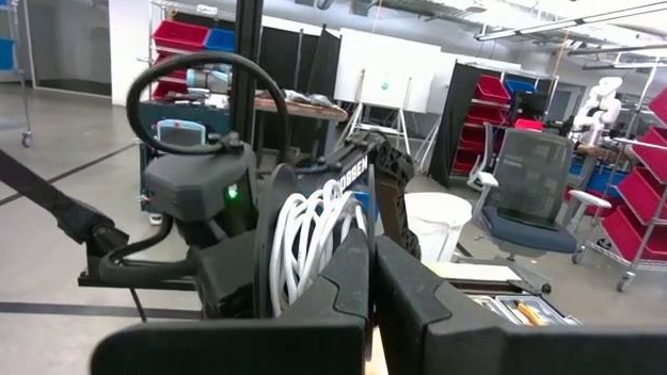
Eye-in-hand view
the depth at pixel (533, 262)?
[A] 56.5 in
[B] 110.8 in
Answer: [B] 110.8 in
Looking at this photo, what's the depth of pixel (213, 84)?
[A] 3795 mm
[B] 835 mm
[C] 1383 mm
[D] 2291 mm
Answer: [D] 2291 mm
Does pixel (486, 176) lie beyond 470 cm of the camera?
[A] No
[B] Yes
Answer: [A] No
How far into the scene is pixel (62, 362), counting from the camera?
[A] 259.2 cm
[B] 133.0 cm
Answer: [B] 133.0 cm
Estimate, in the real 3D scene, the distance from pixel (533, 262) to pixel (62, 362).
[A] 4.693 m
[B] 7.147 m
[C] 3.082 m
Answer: [C] 3.082 m
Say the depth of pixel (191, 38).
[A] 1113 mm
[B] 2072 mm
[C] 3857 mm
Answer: [C] 3857 mm
